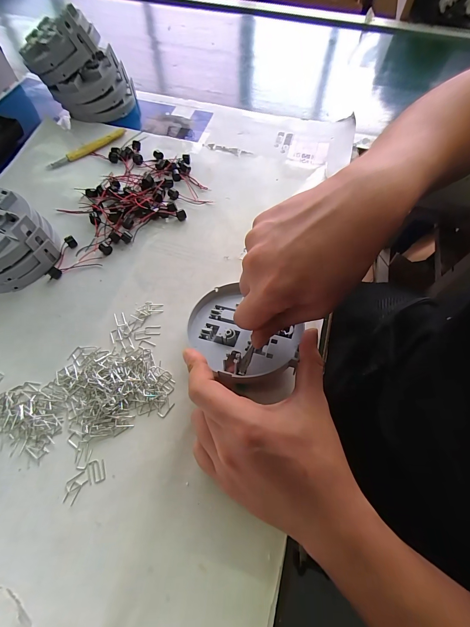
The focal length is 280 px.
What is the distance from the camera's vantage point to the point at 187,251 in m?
0.326

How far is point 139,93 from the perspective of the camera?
46.7 cm

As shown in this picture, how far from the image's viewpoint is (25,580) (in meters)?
0.194

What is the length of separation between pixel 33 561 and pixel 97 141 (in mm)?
470

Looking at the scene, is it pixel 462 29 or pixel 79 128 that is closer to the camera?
pixel 79 128

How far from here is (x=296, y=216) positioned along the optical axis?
0.614ft

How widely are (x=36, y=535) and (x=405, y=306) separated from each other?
45.6cm

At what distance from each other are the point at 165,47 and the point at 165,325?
665 mm

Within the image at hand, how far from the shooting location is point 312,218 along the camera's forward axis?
0.180 meters

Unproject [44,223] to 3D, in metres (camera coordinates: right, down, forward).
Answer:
(-0.220, -0.104, 0.322)

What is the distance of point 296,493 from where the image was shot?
17.7 centimetres

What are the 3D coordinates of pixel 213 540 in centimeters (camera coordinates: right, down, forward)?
(-1.6, 16.7, 20.6)

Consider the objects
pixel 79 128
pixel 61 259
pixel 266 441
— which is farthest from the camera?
pixel 79 128

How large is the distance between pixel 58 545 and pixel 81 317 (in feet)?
0.612

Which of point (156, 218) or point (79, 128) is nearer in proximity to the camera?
point (156, 218)

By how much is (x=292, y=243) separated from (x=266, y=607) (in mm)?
244

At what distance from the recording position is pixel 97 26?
27.96 inches

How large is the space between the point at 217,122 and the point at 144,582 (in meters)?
0.543

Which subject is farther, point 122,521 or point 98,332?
point 98,332

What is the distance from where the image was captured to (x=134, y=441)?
23.7cm

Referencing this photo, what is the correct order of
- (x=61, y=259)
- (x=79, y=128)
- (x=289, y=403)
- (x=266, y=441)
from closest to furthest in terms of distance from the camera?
(x=266, y=441) < (x=289, y=403) < (x=61, y=259) < (x=79, y=128)

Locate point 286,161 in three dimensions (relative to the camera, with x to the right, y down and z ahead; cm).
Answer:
(7.4, -21.7, 39.8)

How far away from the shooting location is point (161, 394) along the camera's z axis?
0.253m
